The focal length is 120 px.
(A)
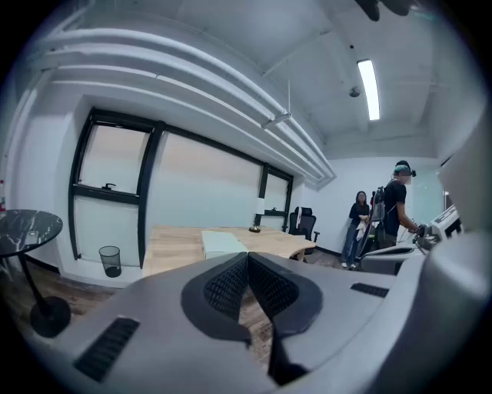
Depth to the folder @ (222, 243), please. The camera is 0.65 metres from the folder @ (222, 243).
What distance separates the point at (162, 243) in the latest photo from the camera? Its depth is about 0.58 metres.
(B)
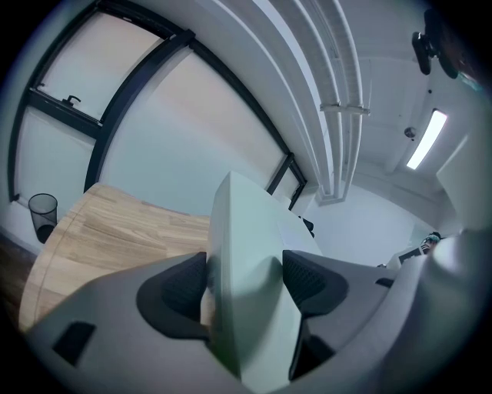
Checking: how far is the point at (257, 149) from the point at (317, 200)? About 2.08 metres apart.
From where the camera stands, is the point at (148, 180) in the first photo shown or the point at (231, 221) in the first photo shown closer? Closer: the point at (148, 180) in the first photo shown
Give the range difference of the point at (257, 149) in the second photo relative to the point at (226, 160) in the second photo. It's 0.16 metres farther away.
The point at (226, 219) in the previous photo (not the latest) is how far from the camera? 1.66 metres or so.
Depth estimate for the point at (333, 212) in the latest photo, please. Depth: 2.37 metres.
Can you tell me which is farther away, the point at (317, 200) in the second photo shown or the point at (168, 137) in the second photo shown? the point at (317, 200) in the second photo shown
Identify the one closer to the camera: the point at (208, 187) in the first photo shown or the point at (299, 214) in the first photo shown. The point at (208, 187) in the first photo shown is nearer the lens.
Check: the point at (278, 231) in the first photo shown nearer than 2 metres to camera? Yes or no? yes
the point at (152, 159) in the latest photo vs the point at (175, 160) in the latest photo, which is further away the point at (175, 160) in the latest photo
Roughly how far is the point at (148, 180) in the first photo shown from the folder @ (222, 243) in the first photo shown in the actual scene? It's about 1.04 metres.
